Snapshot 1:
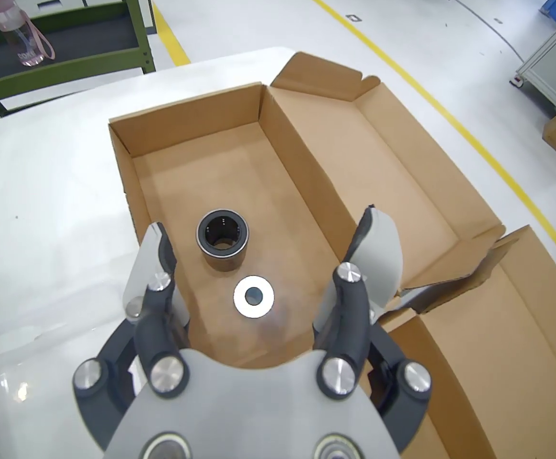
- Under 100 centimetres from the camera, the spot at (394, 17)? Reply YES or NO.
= NO
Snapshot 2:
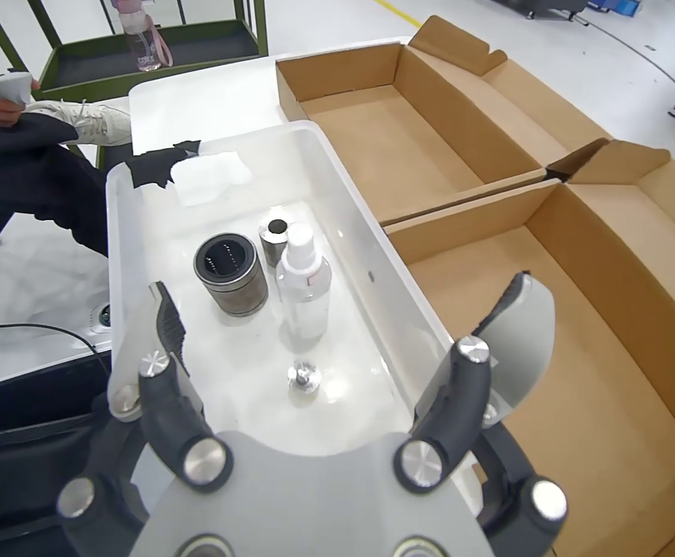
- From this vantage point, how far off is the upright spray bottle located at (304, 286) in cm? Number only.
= 18.1
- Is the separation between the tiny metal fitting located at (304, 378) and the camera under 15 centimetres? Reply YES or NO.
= NO
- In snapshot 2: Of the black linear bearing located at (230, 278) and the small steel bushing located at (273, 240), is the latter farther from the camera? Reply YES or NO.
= YES
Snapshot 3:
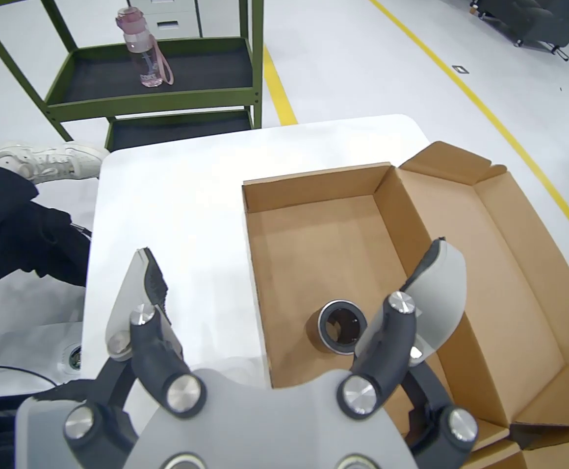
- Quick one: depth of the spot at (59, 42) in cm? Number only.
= 154.7
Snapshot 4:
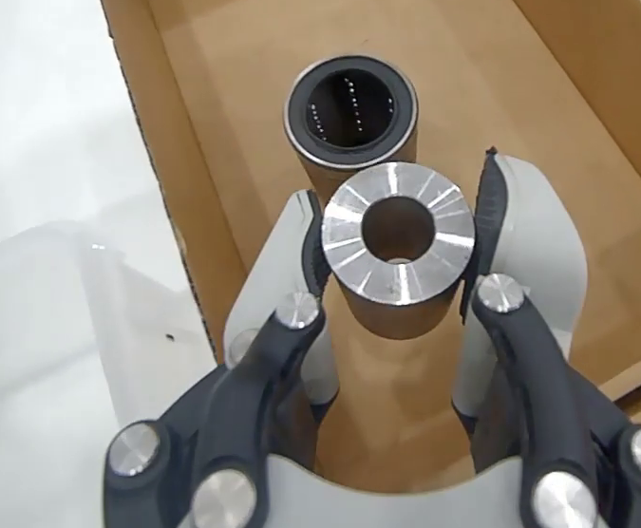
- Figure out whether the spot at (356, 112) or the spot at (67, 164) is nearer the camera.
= spot at (356, 112)
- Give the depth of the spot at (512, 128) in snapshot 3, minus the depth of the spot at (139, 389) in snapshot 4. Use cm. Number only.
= 126.9
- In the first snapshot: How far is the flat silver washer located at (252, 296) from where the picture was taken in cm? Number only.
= 26.4
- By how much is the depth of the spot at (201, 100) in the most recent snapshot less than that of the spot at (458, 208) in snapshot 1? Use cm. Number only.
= 9.0
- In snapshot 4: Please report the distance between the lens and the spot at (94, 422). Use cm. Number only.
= 23.9
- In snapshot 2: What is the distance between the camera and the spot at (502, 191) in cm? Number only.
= 28.7
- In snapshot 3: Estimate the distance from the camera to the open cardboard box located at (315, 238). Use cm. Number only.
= 33.6
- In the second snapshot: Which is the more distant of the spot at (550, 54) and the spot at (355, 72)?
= spot at (550, 54)
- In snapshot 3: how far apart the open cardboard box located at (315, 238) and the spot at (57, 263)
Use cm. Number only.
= 54.5
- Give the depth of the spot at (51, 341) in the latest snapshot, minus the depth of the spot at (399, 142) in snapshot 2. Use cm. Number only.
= -18.0
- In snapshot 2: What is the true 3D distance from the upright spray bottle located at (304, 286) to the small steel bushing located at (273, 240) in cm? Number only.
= 9.8
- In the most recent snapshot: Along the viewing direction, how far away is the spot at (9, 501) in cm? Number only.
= 24.1
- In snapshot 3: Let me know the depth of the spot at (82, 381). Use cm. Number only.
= 17.5
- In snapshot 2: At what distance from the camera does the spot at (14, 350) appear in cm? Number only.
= 44.8
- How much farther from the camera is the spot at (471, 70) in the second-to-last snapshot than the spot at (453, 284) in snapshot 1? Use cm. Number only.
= 147.1
